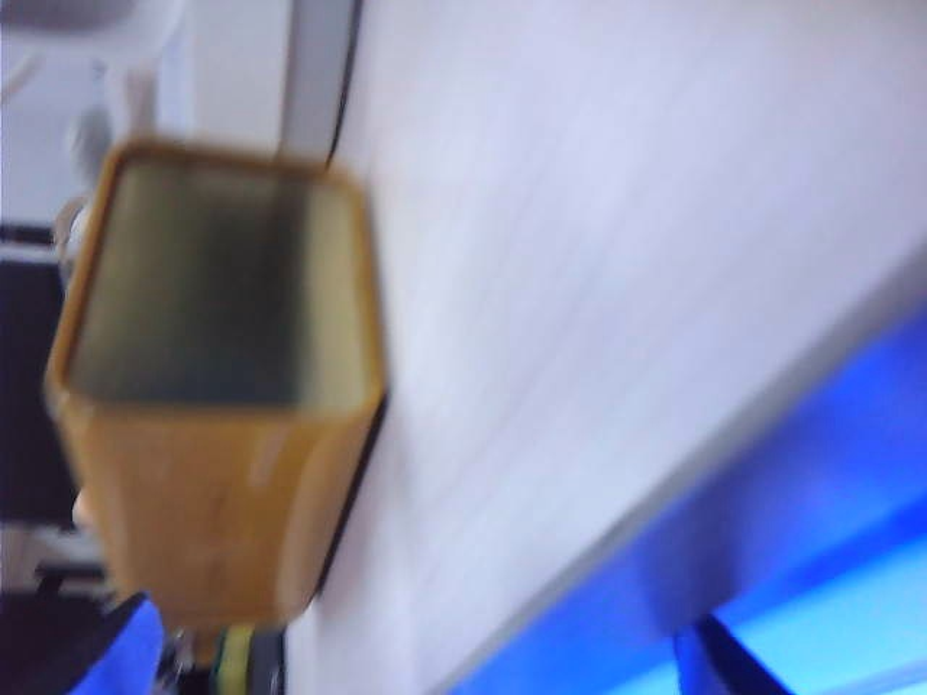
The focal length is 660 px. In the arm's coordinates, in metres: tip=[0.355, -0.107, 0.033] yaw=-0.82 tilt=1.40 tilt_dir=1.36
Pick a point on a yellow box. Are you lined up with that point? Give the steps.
Yellow box: at (217, 377)
Where the gripper would land if lowered vertically: (438, 602)
Error right in the picture ≈ -0.026 m
Error up in the picture ≈ 0.039 m
Picture right, in the arm's axes = (cos(yaw), sin(yaw)) = (cos(-0.82), sin(-0.82)) = (0.682, -0.731)
Picture up, in the arm's axes = (-sin(yaw), cos(yaw)) = (0.731, 0.682)
Move = error right × picture right + error up × picture up = -0.026 × (0.682, -0.731) + 0.039 × (0.731, 0.682) = (0.011, 0.046) m
New position = tip + move = (0.355, -0.107) + (0.011, 0.046) = (0.366, -0.061) m
Length of the move = √(0.011² + 0.046²) = 0.047 m
Lined up (within 0.02 m)? 0.047 ≥ 0.02, so no
